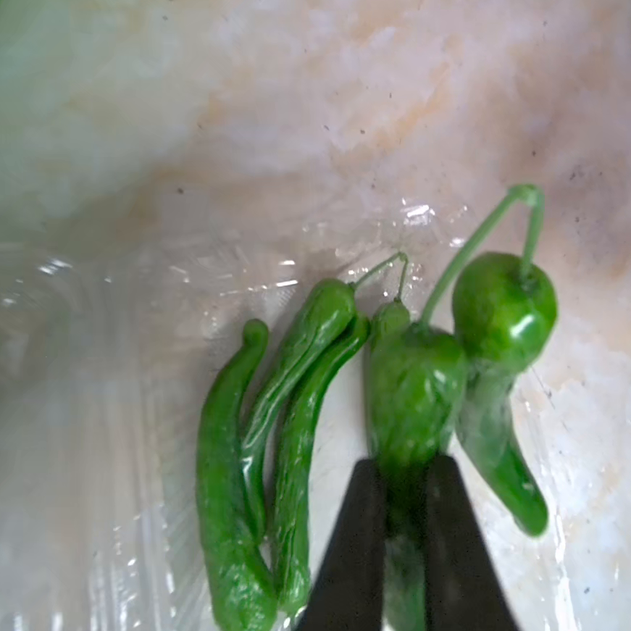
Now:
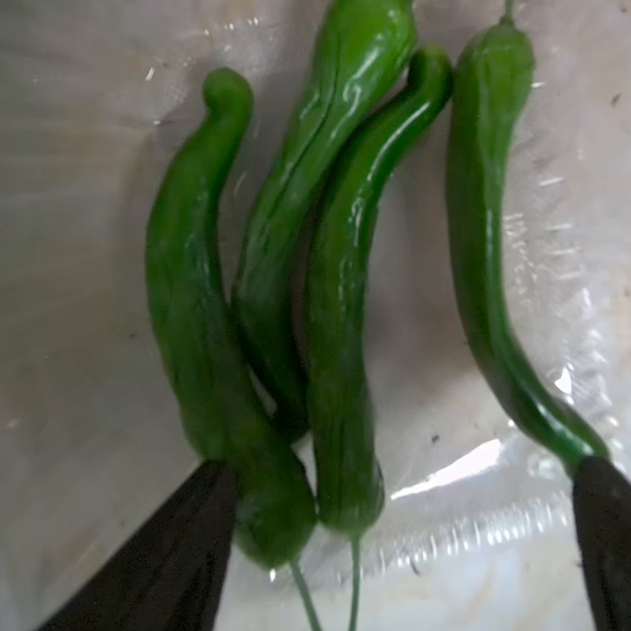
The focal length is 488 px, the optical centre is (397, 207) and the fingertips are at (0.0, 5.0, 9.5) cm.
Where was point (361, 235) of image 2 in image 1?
[314, 412]
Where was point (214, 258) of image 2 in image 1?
[238, 425]
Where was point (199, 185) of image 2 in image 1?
[236, 385]
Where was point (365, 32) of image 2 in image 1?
[330, 309]
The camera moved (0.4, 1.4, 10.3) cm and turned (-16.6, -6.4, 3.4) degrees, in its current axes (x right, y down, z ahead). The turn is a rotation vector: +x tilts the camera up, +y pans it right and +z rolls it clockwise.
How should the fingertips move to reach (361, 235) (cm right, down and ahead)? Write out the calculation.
Same point in image 1: (314, 412)
Lens distortion: small, but non-square pixels can throw off triangulation
Depth by eye ≈ 10.6 cm
Right of the camera = (x − centre x) × depth / focal length = (361 − 397) × 10.6 / 488 = -0.8 cm
Down from the camera = (y − centre y) × depth / focal length = (235 − 207) × 10.6 / 488 = 0.6 cm
From the fingertips = (right, down, depth) − fingertips = (-0.8, 0.6, 10.6) − (0.0, 5.0, 9.5) = (-0.8, -4.4, 1.1) cm
Between the fingers? no
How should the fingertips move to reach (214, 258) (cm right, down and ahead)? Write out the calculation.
Same point in image 1: (238, 425)
Lens distortion: small
With the camera's turn undone = (238, 425) rotated by (16.6, 6.4, -3.4) degrees = (315, 274)
Parallax in x = 315 − 214 = 101 px
Pixels from centre = 315 − 397 = -82 px
Depth = (focal length × move right − pixels from centre × move ahead) / parallax = (488 × 0.4 − (-82) × 10.3) / 101 = (195.2 − (-844.6)) / 101 = 1039.8 / 101 = 10.3 cm
Right of the camera = (x − centre x) × depth / focal length = (214 − 397) × 10.3 / 488 = -3.9 cm
Down from the camera = (y − centre y) × depth / focal length = (258 − 207) × 10.3 / 488 = 1.1 cm
From the fingertips = (right, down, depth) − fingertips = (-3.9, 1.1, 10.3) − (0.0, 5.0, 9.5) = (-3.9, -3.9, 0.8) cm
Between the fingers? no
